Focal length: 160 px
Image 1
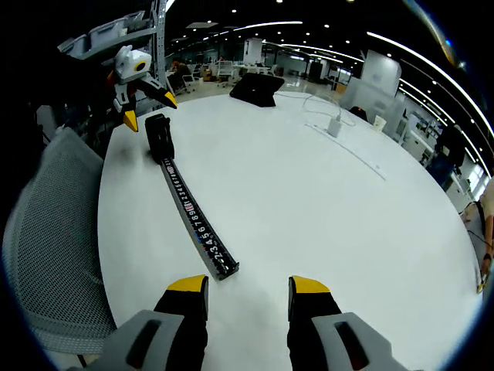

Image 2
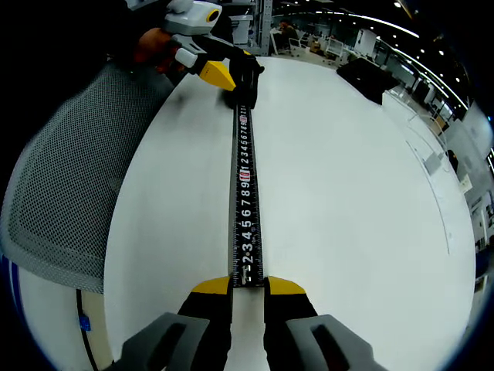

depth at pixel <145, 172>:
7.0 in
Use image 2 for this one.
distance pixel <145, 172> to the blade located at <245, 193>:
5.3 in
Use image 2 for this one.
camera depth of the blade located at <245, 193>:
5.9 in
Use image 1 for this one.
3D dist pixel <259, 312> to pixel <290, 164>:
9.5 in
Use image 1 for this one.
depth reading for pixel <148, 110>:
43.8 in
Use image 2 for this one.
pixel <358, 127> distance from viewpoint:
8.9 in
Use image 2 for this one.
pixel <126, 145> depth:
8.1 in
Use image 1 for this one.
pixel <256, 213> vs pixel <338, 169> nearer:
Pixel <256, 213>
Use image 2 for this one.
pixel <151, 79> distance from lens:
10.0 in
